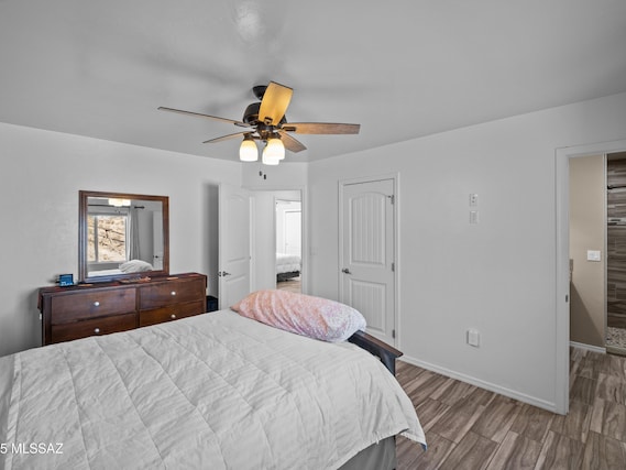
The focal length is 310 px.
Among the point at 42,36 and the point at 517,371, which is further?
the point at 517,371

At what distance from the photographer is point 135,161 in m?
3.53

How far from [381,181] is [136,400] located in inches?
118

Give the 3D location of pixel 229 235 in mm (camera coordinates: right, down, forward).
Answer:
(-1029, -1, 3902)

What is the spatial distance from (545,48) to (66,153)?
3.92 meters

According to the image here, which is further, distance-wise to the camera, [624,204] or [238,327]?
[624,204]

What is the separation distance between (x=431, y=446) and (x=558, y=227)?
1857 millimetres

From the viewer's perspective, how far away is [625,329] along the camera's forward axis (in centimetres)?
392

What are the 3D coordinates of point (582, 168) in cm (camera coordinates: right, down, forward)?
(311, -76, 356)

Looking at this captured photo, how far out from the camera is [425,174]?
3175mm

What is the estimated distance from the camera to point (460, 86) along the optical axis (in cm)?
206

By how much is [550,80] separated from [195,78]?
226 centimetres

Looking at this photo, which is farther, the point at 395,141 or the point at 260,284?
the point at 260,284

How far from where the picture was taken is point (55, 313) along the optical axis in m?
2.71

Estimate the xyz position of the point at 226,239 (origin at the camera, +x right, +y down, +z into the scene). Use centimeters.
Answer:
(-106, 5, 385)

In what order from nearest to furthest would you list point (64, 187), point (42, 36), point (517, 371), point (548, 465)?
point (42, 36) < point (548, 465) < point (517, 371) < point (64, 187)

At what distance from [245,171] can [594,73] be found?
3655mm

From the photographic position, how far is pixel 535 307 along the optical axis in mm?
2511

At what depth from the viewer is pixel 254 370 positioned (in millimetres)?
1468

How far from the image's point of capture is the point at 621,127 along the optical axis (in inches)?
84.8

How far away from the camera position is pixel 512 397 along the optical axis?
8.58 feet

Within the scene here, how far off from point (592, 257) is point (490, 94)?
266 centimetres

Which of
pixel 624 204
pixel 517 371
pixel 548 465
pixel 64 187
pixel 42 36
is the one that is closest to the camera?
pixel 42 36
